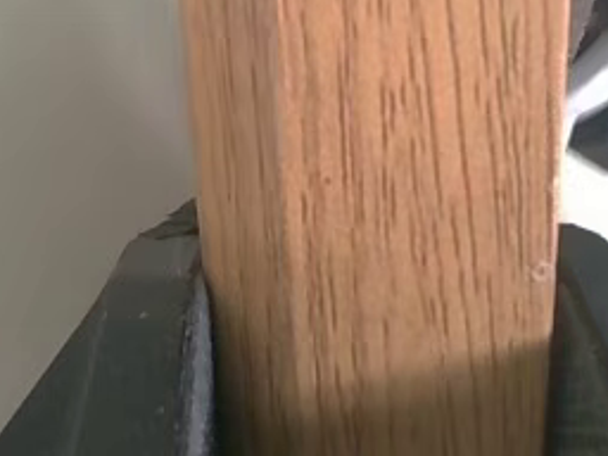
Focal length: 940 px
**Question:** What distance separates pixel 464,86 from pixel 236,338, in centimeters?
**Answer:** They're about 2.7 cm apart.

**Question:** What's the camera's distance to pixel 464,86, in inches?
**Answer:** Estimated at 2.6 in.

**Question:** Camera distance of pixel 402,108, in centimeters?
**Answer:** It's about 6.5 cm away.

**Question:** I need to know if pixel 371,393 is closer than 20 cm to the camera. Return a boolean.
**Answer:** True

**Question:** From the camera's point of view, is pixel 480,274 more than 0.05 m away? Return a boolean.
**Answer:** True

